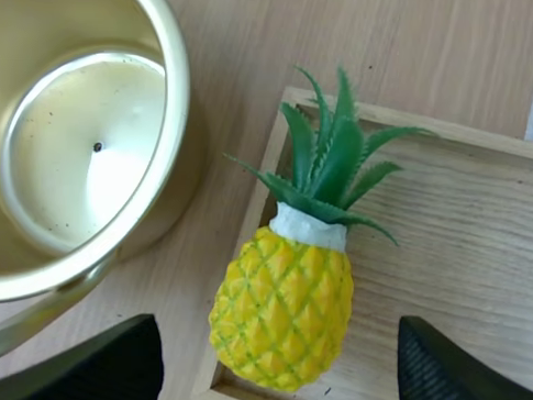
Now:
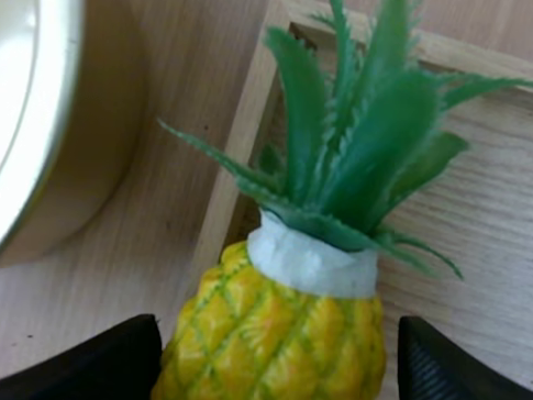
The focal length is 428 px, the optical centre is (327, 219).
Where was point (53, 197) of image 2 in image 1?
[157, 204]
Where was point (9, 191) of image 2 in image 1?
[149, 189]
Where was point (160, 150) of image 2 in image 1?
[214, 186]
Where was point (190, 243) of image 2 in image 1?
[232, 246]
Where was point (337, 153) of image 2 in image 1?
[319, 167]
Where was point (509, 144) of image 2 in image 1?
[437, 172]
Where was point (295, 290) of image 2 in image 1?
[295, 241]
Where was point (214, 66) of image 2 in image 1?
[250, 132]
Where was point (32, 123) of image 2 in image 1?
[163, 154]
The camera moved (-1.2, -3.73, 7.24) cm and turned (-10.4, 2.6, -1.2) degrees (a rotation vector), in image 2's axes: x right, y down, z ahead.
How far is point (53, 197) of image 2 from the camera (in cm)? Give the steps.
In image 1: (157, 204)
Lens distortion: small
Without the rotation = (157, 204) rotated by (10.4, -2.6, 1.2) degrees = (131, 120)
Disparity in x = 131 − 53 = 78 px
Pixels from centre = 131 − 327 = -196 px
Depth = (focal length × move right − pixels from centre × move ahead) ÷ disparity = (428 × (-1.2) − (-196) × 7.24) ÷ 78 = (-513.6 − (-1419.04)) ÷ 78 = 905.44 ÷ 78 = 11.6 cm
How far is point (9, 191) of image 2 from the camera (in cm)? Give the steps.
In image 1: (149, 189)
Lens distortion: small
Without the rotation = (149, 189) rotated by (10.4, -2.6, 1.2) degrees = (121, 103)
Disparity in x = 121 − 9 = 112 px
Pixels from centre = 121 − 327 = -206 px
Depth = (focal length × move right − pixels from centre × move ahead) ÷ disparity = (428 × (-1.2) − (-206) × 7.24) ÷ 112 = (-513.6 − (-1491.44)) ÷ 112 = 977.84 ÷ 112 = 8.7 cm
